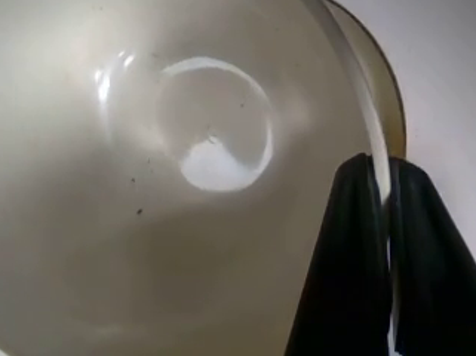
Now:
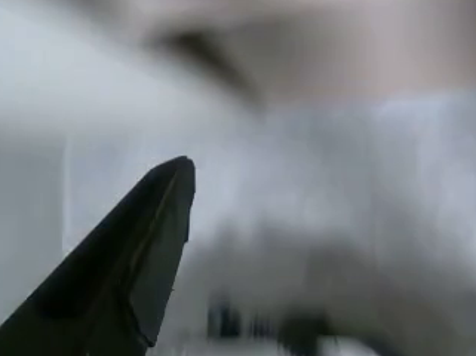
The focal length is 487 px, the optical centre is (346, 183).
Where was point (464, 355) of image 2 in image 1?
out of view
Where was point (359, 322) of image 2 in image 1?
out of view
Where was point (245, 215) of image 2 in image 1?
out of view
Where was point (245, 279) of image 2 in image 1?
out of view
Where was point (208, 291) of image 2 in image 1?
out of view
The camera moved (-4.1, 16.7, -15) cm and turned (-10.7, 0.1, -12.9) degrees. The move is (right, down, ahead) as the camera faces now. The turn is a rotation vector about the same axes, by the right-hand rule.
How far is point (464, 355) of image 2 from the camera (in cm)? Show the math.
In image 1: out of view, so can't triangulate
Estimated depth ≈ 71.5 cm
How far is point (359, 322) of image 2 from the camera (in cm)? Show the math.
In image 1: out of view, so can't triangulate
Estimated depth ≈ 75.3 cm
